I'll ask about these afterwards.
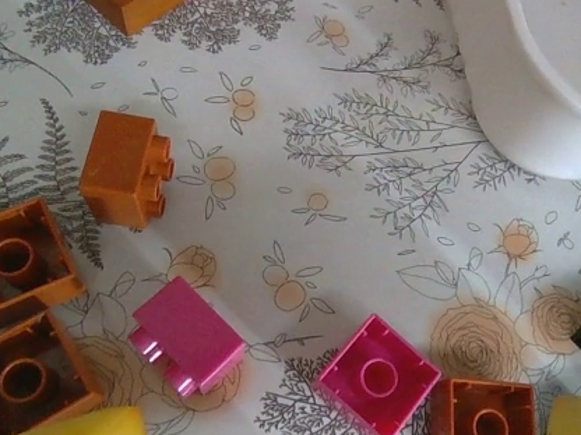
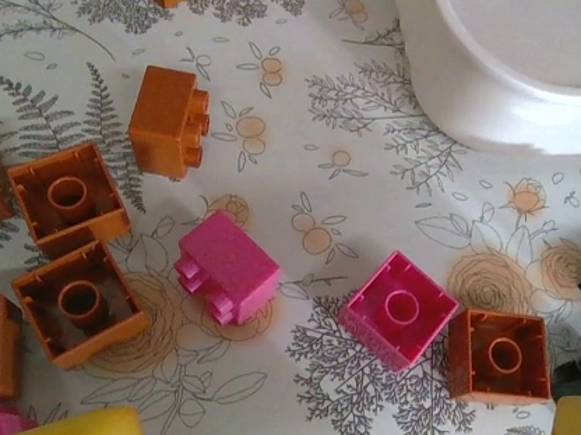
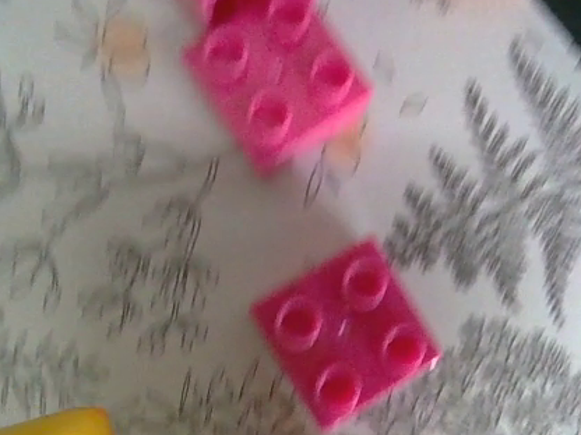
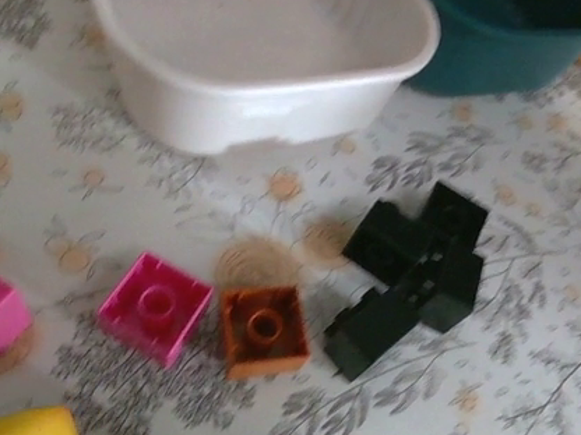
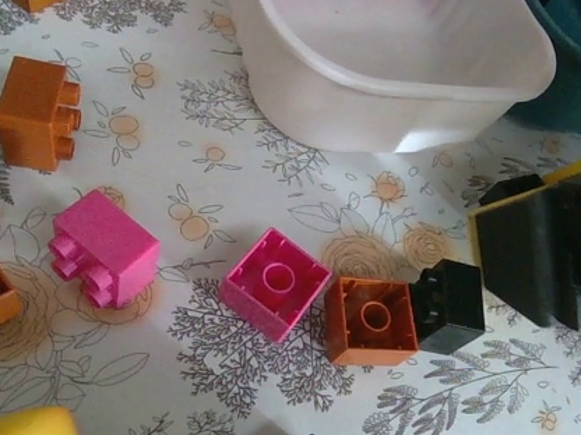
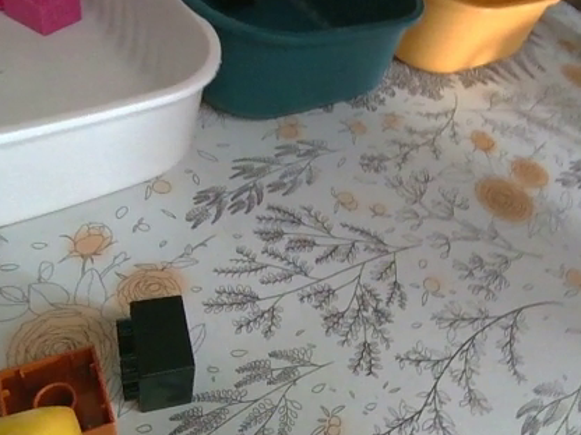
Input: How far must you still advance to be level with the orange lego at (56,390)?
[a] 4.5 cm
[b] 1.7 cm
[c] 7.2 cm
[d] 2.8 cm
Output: [c]
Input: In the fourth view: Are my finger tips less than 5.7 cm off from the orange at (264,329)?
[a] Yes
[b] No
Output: [b]
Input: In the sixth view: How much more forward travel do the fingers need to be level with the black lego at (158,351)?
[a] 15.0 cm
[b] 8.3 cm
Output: [b]
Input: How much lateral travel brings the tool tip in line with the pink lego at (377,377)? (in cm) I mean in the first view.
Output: 1.2 cm to the right
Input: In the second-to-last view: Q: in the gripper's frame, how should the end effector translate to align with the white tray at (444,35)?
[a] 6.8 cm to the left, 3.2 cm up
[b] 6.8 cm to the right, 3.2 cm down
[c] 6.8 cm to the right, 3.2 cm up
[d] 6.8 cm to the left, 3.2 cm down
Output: [c]
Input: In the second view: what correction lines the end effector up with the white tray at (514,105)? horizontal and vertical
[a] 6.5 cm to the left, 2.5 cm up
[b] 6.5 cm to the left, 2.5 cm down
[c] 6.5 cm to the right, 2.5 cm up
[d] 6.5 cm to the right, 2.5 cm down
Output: [c]
